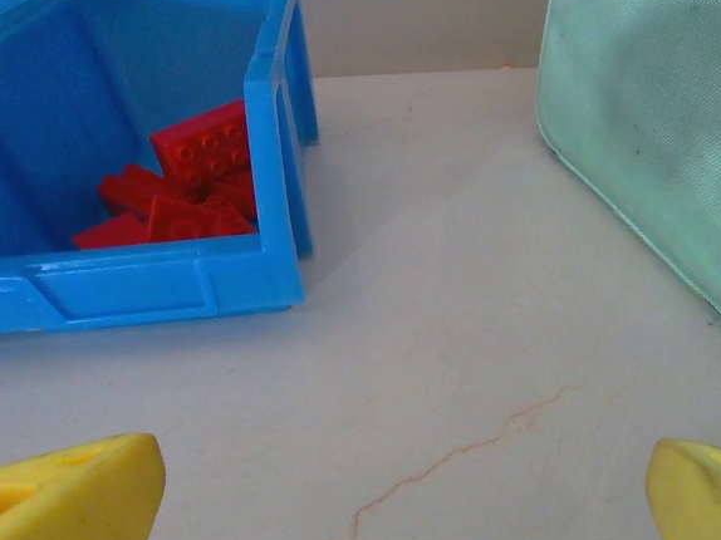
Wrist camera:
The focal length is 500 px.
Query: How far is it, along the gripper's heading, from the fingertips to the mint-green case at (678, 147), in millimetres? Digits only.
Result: 177
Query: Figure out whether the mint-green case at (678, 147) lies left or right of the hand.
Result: right
